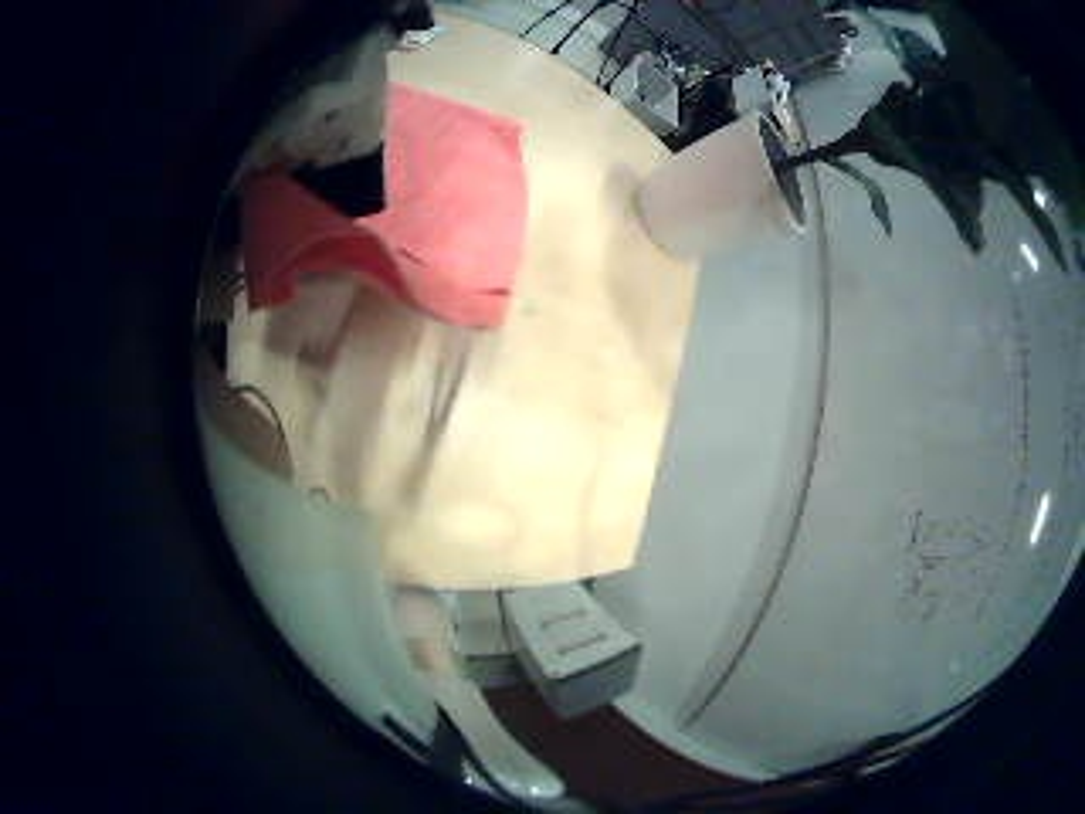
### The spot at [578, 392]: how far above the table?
Its height is 0.0 centimeters.

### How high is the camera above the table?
It's 28.8 centimeters up.

